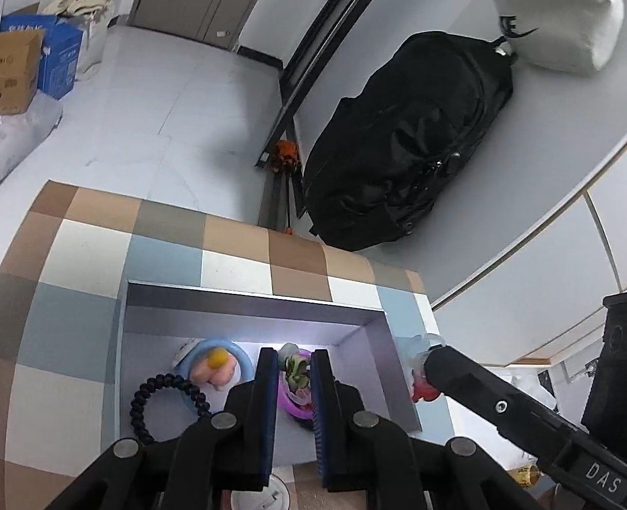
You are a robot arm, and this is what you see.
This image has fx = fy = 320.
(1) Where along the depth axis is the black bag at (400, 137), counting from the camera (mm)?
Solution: 441 mm
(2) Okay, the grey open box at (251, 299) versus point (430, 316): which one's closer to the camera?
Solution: the grey open box at (251, 299)
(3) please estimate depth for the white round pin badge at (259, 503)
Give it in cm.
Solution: 15.4 cm
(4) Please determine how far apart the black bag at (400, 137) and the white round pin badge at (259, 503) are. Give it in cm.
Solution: 46.9 cm
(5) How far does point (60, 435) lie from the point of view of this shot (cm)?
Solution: 11.6 cm
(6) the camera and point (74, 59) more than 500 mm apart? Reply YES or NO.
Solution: YES
